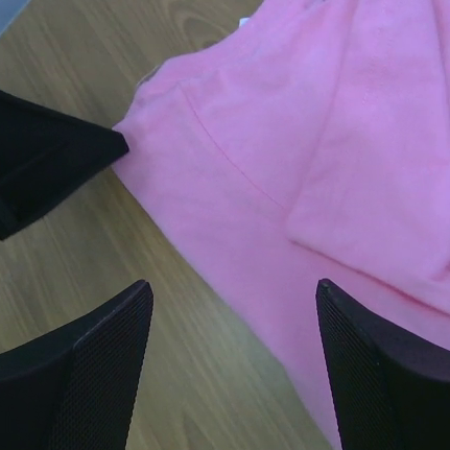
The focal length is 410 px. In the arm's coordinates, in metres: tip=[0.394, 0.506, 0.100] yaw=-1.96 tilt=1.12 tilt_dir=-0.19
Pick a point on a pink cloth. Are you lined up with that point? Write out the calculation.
Pink cloth: at (376, 138)
Spot straight below the gripper: (288, 297)
Gap right in the picture: about 0.050 m
Gap up in the picture: about 0.078 m
Picture right, in the arm's axes = (cos(yaw), sin(yaw)) = (cos(-1.96), sin(-1.96)) = (-0.379, -0.925)
Picture up, in the arm's axes = (-sin(yaw), cos(yaw)) = (0.925, -0.379)
Move = gap right * picture right + gap up * picture up = 0.050 * (-0.379, -0.925) + 0.078 * (0.925, -0.379) = (0.053, -0.076) m
Target = tip + move = (0.394, 0.506) + (0.053, -0.076) = (0.447, 0.430) m
Length of the move = sqrt(0.053^2 + (-0.076)^2) = 0.093 m
Lined up (within 0.02 m)? 0.093 >= 0.02, so no
